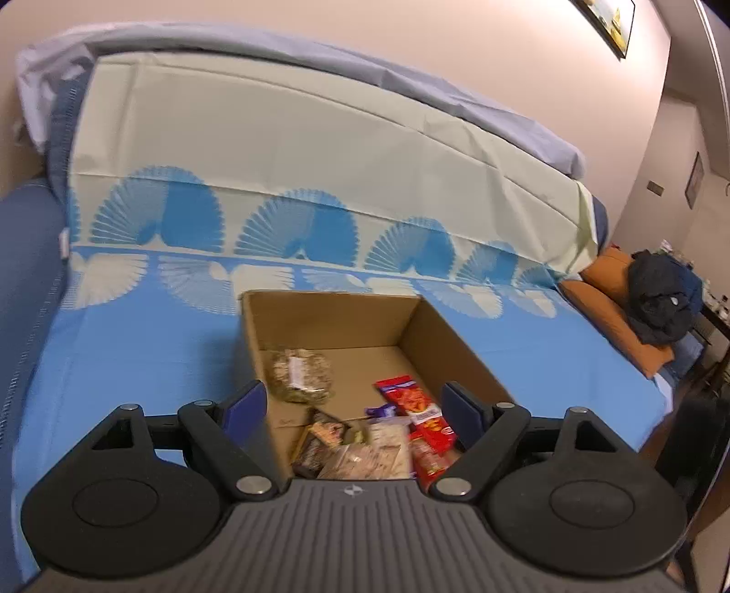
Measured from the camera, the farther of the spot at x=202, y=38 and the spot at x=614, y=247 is the spot at x=614, y=247.
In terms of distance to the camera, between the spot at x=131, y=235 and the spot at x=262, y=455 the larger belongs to the spot at x=131, y=235.
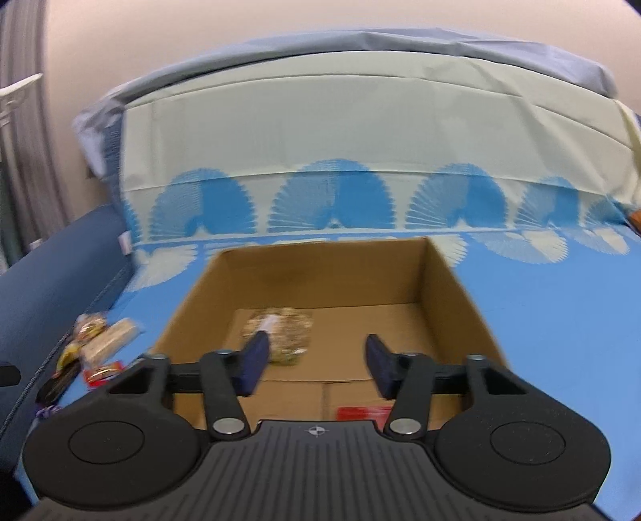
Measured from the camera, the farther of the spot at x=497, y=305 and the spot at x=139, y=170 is the spot at x=139, y=170.
